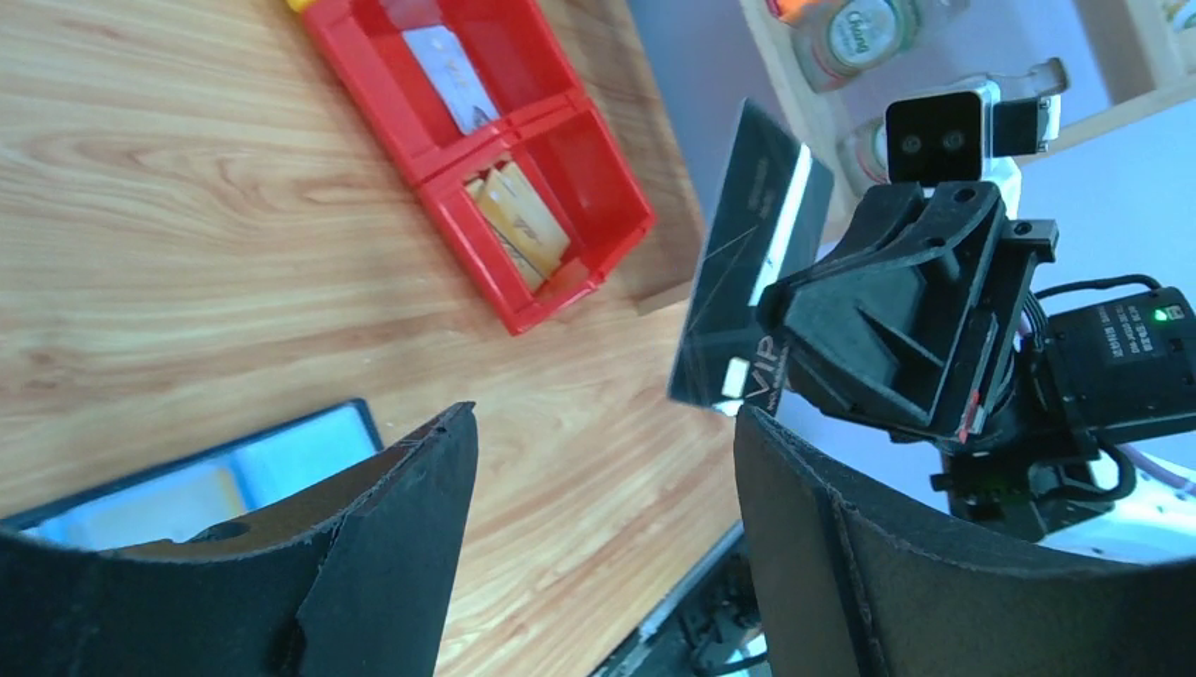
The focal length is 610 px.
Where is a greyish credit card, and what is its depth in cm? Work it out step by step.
Pixel: (779, 184)
Endpoints: (719, 409), (789, 134)
Apparent size = √((789 − 719)² + (409 − 134)²) = 284 px
Real size ≈ 8.1 cm
Distance from the camera = focal length × real size ÷ apparent size = 610 × 8.1 ÷ 284 = 17.4 cm
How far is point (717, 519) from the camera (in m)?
0.620
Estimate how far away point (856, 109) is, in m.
0.568
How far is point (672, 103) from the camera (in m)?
0.837
